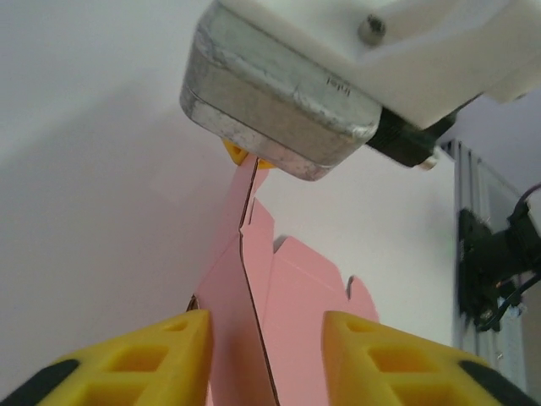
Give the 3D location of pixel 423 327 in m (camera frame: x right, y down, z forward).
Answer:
(0.183, 0.147, 0.388)

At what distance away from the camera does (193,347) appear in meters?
0.071

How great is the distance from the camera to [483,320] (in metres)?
0.438

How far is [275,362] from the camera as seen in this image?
0.270 metres

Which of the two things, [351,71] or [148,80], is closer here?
[351,71]

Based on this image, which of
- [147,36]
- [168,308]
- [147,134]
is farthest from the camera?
[147,36]

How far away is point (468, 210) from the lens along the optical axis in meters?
0.571

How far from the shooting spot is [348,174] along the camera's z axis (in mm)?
463

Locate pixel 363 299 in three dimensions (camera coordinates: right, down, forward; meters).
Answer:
(0.103, 0.105, 0.358)

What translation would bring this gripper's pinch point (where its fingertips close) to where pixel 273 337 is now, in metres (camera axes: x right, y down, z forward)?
(0.003, 0.079, 0.187)

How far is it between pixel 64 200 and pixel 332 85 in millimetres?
257

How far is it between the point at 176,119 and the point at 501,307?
0.491 m

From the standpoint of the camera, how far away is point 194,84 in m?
0.081

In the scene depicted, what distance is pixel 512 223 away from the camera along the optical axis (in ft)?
1.408

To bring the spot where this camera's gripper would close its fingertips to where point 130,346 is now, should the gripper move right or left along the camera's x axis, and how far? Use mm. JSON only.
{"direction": "left", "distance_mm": 31}

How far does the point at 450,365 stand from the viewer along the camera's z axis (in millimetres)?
63

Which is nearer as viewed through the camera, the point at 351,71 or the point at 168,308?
the point at 351,71

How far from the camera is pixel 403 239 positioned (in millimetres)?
454

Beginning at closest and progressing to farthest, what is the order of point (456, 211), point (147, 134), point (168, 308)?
point (168, 308)
point (147, 134)
point (456, 211)

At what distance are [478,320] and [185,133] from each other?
0.445 meters

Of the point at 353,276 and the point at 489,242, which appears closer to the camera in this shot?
the point at 353,276

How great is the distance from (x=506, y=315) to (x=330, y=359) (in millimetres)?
554

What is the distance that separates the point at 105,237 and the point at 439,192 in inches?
21.22

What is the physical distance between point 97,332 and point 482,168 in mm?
766

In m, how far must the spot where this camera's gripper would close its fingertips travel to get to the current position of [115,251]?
0.212

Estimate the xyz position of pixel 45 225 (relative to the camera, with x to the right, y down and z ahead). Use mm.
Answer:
(-168, 17, 248)

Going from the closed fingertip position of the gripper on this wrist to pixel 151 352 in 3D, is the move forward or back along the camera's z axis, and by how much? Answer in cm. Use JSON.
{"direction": "back", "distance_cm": 2.2}
